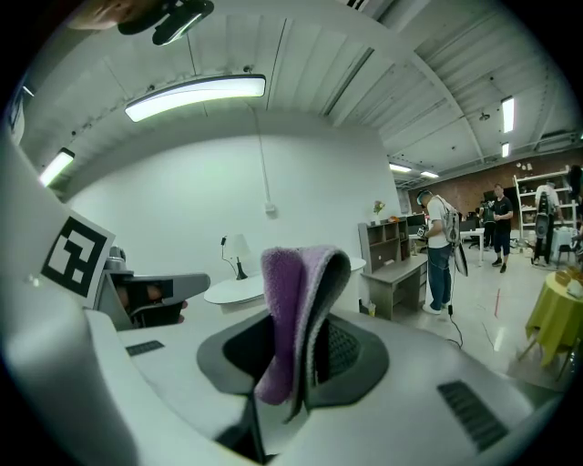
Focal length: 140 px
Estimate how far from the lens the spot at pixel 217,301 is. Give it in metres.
0.674 m.
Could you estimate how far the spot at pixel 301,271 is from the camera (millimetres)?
88 mm.
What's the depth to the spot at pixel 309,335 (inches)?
2.9 in.
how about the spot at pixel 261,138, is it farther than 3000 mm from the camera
No.
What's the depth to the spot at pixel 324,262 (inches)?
3.2 in.
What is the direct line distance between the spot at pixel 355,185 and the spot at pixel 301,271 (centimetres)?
179.0 cm.
